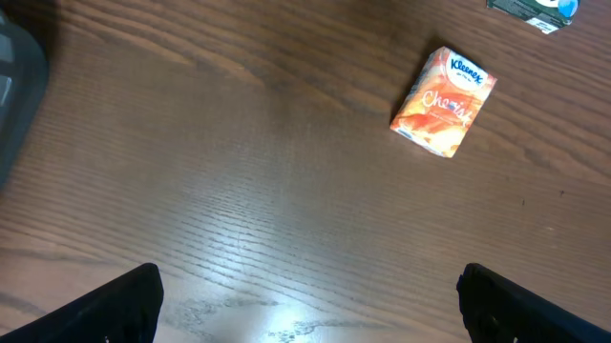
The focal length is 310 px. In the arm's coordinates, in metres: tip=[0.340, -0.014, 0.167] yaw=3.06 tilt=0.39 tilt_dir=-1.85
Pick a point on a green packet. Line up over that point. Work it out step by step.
Green packet: at (548, 14)
Going straight down, the gripper lands at: (289, 196)
Error right in the image ≈ 0.206 m
Error up in the image ≈ 0.152 m
Image right, in the arm's axes = (cos(yaw), sin(yaw)) = (cos(3.06), sin(3.06)) = (-0.997, 0.082)
Image up, in the arm's axes = (-sin(yaw), cos(yaw)) = (-0.082, -0.997)
Move = error right × image right + error up × image up = 0.206 × (-0.997, 0.082) + 0.152 × (-0.082, -0.997) = (-0.218, -0.135) m
Target = tip + move = (0.340, -0.014) + (-0.218, -0.135) = (0.122, -0.149) m
Length of the move = √((-0.218)² + (-0.135)²) = 0.256 m
Lined up before moving (within 0.02 m)? 0.256 ≥ 0.02, so no
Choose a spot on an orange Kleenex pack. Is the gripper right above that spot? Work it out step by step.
Orange Kleenex pack: at (452, 87)
Going straight down, the gripper lands at: (289, 196)
Error right in the image ≈ 0.125 m
Error up in the image ≈ 0.090 m
Image right, in the arm's axes = (cos(yaw), sin(yaw)) = (cos(3.06), sin(3.06)) = (-0.997, 0.082)
Image up, in the arm's axes = (-sin(yaw), cos(yaw)) = (-0.082, -0.997)
Move = error right × image right + error up × image up = 0.125 × (-0.997, 0.082) + 0.090 × (-0.082, -0.997) = (-0.132, -0.079) m
Target = tip + move = (0.340, -0.014) + (-0.132, -0.079) = (0.208, -0.093) m
Length of the move = √((-0.132)² + (-0.079)²) = 0.154 m
Lined up (within 0.02 m)? 0.154 ≥ 0.02, so no
